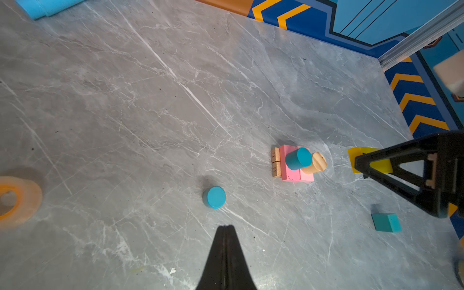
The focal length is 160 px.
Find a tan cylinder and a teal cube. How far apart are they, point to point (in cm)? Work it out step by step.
Tan cylinder: at (318, 166), depth ≈ 26.7 cm
Teal cube: at (385, 221), depth ≈ 32.4 cm
Gap in the image plane ≈ 20.1 cm
Depth gap = 32.4 - 26.7 = 5.7 cm
Total distance = √(gap in the image plane² + depth gap²) = √(20.1² + 5.7²) = 20.9 cm
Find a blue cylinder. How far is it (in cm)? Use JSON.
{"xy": [298, 159], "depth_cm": 25.9}
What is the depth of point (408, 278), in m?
0.33
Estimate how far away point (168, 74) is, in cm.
30.3
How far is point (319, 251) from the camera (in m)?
0.28
